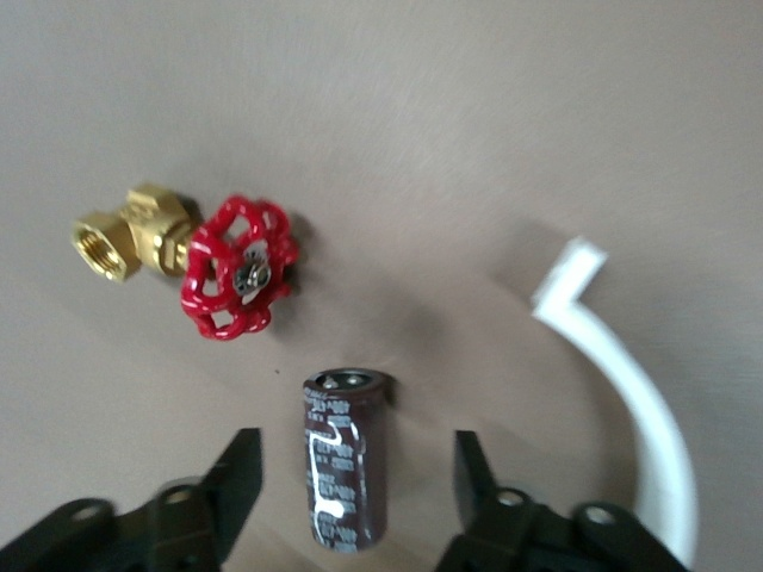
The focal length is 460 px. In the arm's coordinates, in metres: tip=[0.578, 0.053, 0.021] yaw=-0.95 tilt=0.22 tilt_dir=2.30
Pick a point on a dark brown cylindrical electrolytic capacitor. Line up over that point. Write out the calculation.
Dark brown cylindrical electrolytic capacitor: pixel (345, 462)
Spot straight below the gripper: (356, 465)
Offset right in the picture: about -0.003 m
Offset up in the picture: about 0.002 m
Picture right, in the arm's axes = (cos(yaw), sin(yaw)) = (cos(-0.95), sin(-0.95)) = (0.582, -0.813)
Picture up, in the arm's axes = (-sin(yaw), cos(yaw)) = (0.813, 0.582)
Move = offset right * picture right + offset up * picture up = -0.003 * (0.582, -0.813) + 0.002 * (0.813, 0.582) = (0.000, 0.004) m
New position = tip + move = (0.578, 0.053) + (0.000, 0.004) = (0.578, 0.057) m
Distance to move = sqrt(0.000^2 + 0.004^2) = 0.004 m
Already lined up (within 0.02 m)? 0.004 < 0.02, so yes
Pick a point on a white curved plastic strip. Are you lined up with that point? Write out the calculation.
White curved plastic strip: pixel (644, 411)
Spot straight below the gripper: (356, 465)
Offset right in the picture: about 0.092 m
Offset up in the picture: about 0.026 m
Picture right, in the arm's axes = (cos(yaw), sin(yaw)) = (cos(-0.95), sin(-0.95)) = (0.582, -0.813)
Picture up, in the arm's axes = (-sin(yaw), cos(yaw)) = (0.813, 0.582)
Move = offset right * picture right + offset up * picture up = 0.092 * (0.582, -0.813) + 0.026 * (0.813, 0.582) = (0.075, -0.060) m
New position = tip + move = (0.578, 0.053) + (0.075, -0.060) = (0.653, -0.007) m
Distance to move = sqrt(0.075^2 + (-0.060)^2) = 0.096 m
Lined up (within 0.02 m)? 0.096 >= 0.02, so no
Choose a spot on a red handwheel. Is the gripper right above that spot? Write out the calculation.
Red handwheel: pixel (236, 268)
Spot straight below the gripper: (356, 465)
Offset right in the picture: about -0.032 m
Offset up in the picture: about 0.072 m
Picture right, in the arm's axes = (cos(yaw), sin(yaw)) = (cos(-0.95), sin(-0.95)) = (0.582, -0.813)
Picture up, in the arm's axes = (-sin(yaw), cos(yaw)) = (0.813, 0.582)
Move = offset right * picture right + offset up * picture up = -0.032 * (0.582, -0.813) + 0.072 * (0.813, 0.582) = (0.040, 0.068) m
New position = tip + move = (0.578, 0.053) + (0.040, 0.068) = (0.618, 0.121) m
Distance to move = sqrt(0.040^2 + 0.068^2) = 0.079 m
Lined up (within 0.02 m)? 0.079 >= 0.02, so no
